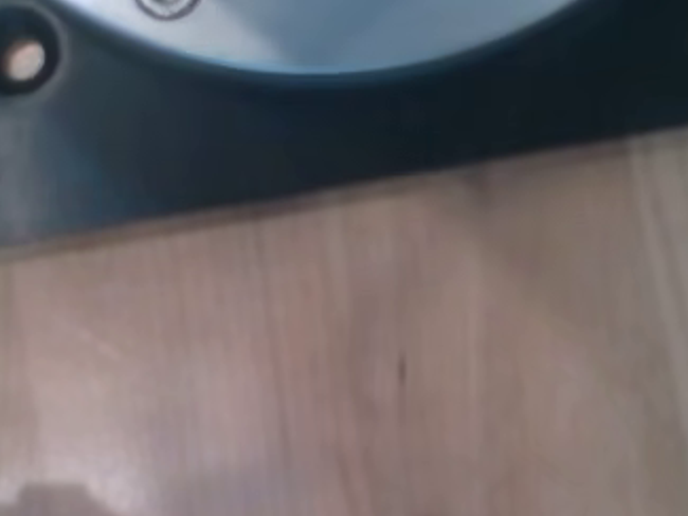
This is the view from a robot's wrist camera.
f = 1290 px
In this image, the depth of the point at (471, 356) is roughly 17.4 cm.
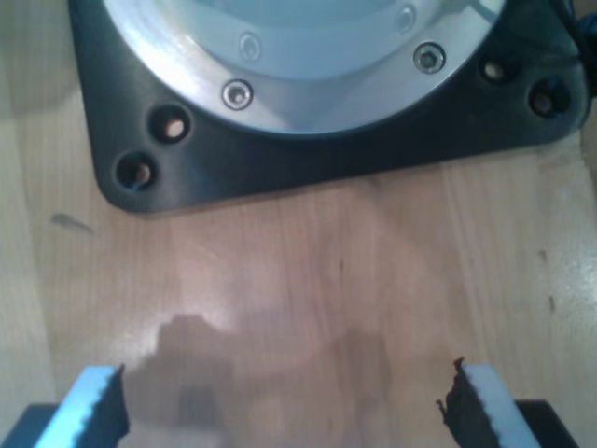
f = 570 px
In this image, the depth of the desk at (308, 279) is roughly 17.4 cm.
